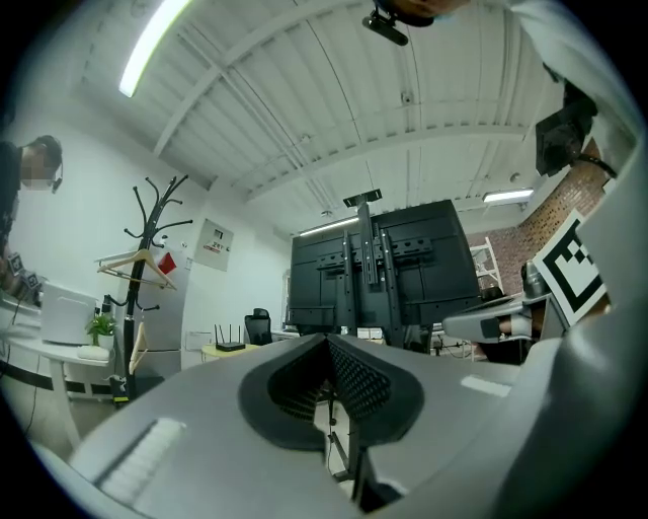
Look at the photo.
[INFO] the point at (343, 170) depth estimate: 6.2 ft
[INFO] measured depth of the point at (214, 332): 4.9 ft
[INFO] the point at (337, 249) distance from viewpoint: 2.9 ft
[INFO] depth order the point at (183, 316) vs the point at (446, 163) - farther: the point at (446, 163)
